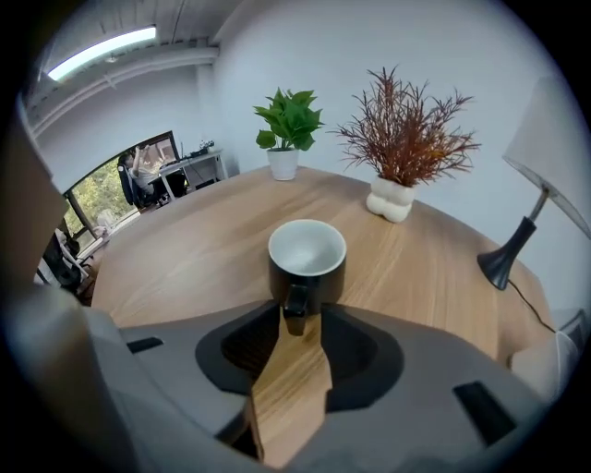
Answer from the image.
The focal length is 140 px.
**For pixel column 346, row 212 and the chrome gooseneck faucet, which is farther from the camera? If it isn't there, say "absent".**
absent

**Locate the black cup and estimate the distance from the camera (metres). If it isn't there, say "absent".**
column 307, row 260, 0.155 m

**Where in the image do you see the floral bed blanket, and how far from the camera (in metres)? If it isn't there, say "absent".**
absent

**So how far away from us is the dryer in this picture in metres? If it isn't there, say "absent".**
absent

